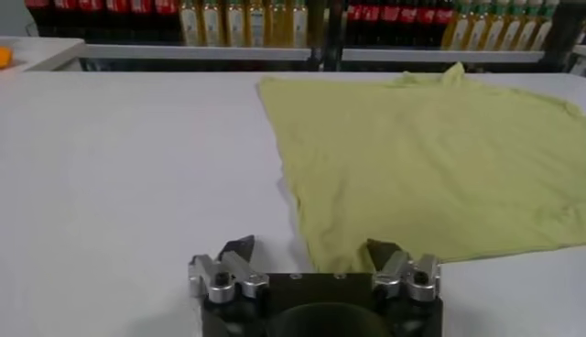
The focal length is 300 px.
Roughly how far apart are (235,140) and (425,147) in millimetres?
237

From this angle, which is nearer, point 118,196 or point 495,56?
point 118,196

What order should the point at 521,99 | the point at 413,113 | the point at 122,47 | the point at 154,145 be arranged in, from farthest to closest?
the point at 122,47 > the point at 521,99 > the point at 413,113 > the point at 154,145

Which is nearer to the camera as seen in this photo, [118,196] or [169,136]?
[118,196]

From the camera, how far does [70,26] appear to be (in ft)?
3.036

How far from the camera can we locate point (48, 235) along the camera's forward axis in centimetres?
23.3

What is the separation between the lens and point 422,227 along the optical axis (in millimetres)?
264

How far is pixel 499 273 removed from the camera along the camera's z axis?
0.230 meters

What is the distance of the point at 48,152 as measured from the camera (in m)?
0.326

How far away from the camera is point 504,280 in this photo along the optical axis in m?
0.224

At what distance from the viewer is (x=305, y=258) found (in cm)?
23.1

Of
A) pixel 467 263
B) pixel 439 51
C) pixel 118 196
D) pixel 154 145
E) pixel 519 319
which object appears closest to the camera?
pixel 519 319

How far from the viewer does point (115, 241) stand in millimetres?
233

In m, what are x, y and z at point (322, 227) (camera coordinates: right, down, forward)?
(0.025, 0.046, 0.255)

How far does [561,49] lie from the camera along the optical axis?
47.02 inches

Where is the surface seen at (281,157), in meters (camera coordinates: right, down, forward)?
(-0.013, -0.019, 0.345)

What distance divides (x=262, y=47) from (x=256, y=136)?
0.774 m

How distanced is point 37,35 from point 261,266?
3.756ft

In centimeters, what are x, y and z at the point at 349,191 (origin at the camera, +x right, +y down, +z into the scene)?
(5.5, 1.8, 29.7)

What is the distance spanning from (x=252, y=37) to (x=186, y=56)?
232 millimetres

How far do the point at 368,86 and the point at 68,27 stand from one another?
0.958 m

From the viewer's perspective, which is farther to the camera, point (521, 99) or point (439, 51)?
point (439, 51)

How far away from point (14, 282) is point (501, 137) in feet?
1.763
